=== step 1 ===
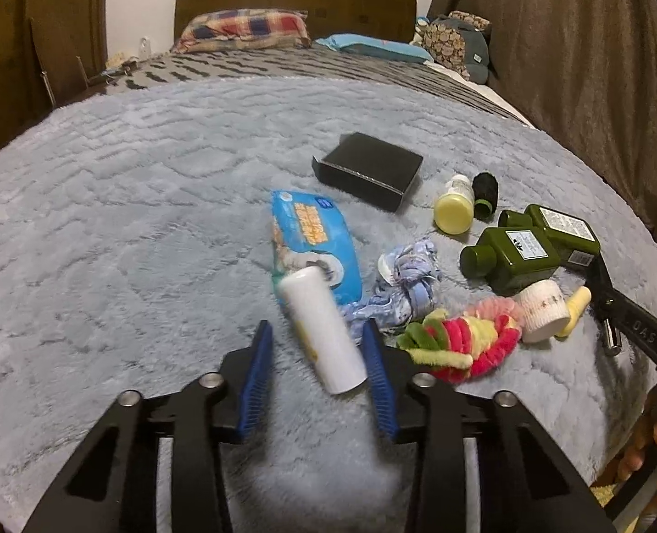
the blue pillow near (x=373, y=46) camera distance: 105.0 centimetres.
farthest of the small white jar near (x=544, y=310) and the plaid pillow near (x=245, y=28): The plaid pillow.
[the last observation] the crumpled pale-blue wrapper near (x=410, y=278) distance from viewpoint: 13.3 centimetres.
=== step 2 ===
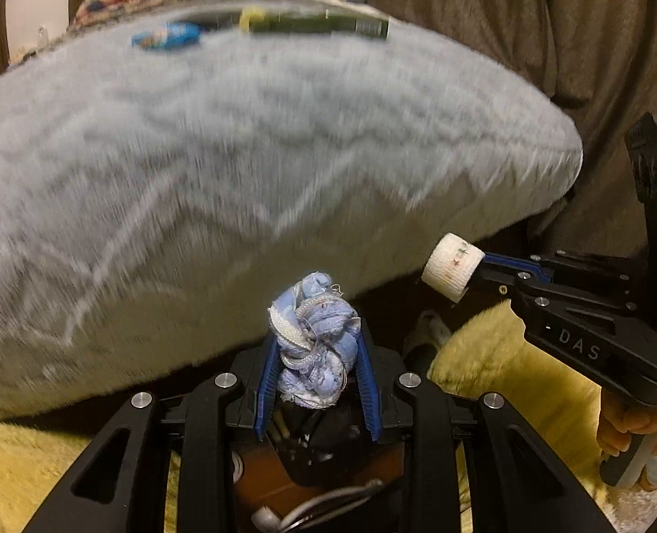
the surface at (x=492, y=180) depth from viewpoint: 21.9 centimetres.
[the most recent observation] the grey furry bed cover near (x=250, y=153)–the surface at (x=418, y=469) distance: 13.4 centimetres.
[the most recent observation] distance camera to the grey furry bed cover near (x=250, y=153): 12.1 centimetres.
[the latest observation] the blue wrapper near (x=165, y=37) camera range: 14.9 centimetres.
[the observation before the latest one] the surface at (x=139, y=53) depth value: 107.6 centimetres.
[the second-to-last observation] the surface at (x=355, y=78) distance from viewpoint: 59.3 centimetres.
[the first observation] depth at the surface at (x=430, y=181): 25.0 centimetres.
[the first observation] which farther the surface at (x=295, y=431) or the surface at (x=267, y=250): The surface at (x=267, y=250).
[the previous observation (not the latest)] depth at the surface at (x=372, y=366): 10.1 centimetres.
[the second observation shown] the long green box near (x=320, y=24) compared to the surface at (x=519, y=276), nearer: The surface at (x=519, y=276).
